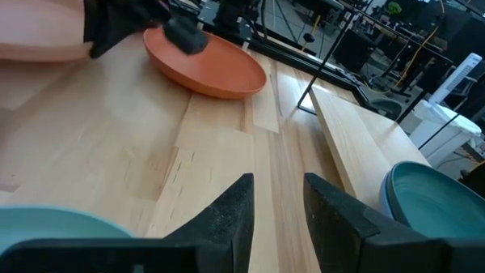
The blue plate at column 29, row 222 lies ahead of the gripper tips, along the gripper axis, by 3 centimeters.
The round dark teal matte plate at column 435, row 205 is located 28 centimeters from the end effector's fingertips.
Relative to where the jaws point in the wrist view, the blue plate at column 29, row 222 is 5 centimeters down.
To center on the blue plate at column 29, row 222, the arm must translate left.
To grasp the round orange plate at column 220, row 72, the jaws have to slide left.
Measured along the approach axis, the fingertips are short of the round orange plate at column 220, row 72 by 35 centimeters.
